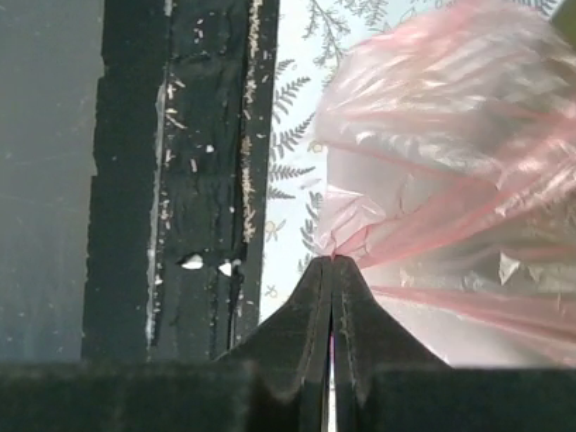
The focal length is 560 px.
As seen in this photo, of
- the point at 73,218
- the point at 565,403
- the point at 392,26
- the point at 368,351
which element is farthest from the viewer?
the point at 73,218

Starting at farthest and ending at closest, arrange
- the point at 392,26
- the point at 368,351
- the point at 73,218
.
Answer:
the point at 73,218 → the point at 392,26 → the point at 368,351

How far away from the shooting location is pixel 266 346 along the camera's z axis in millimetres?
88

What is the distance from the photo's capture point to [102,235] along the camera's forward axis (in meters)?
0.459

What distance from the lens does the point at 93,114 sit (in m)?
0.463

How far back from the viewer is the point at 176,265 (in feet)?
1.486

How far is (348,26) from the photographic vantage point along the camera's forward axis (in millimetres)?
438

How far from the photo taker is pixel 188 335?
0.450 meters

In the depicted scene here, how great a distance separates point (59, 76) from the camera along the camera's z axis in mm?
467

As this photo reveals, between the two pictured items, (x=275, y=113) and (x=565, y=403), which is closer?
(x=565, y=403)

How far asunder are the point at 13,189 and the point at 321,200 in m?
0.252

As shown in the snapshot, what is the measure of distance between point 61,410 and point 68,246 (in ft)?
1.502

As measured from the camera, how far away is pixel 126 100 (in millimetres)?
460

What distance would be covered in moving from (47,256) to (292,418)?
0.461m

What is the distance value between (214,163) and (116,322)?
14.9cm

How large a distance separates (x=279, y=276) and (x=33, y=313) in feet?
0.660

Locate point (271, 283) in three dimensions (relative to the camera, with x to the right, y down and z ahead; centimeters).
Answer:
(-1.2, 5.3, 44.0)

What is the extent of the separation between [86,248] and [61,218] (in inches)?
1.26

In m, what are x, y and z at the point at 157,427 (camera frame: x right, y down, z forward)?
(-0.007, 0.012, 0.033)

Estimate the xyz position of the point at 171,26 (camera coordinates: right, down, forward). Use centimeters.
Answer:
(-9.5, -15.6, 45.9)

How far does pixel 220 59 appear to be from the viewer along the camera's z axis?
0.456 meters
